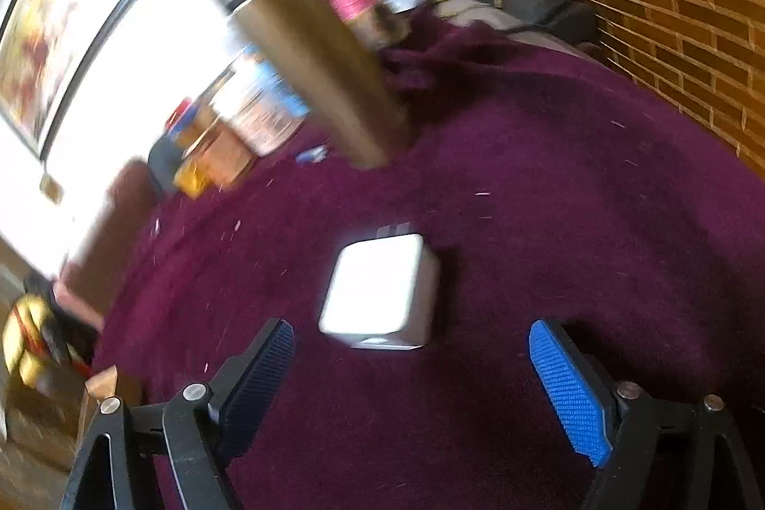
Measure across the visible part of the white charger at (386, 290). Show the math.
Real span ≈ 5.5 cm
Edge pixels: (329, 281), (436, 299)
Apparent span = √((436 - 329)² + (299 - 281)²) = 109 px
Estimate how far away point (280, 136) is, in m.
0.384
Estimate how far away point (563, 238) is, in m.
0.143
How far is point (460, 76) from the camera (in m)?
0.236
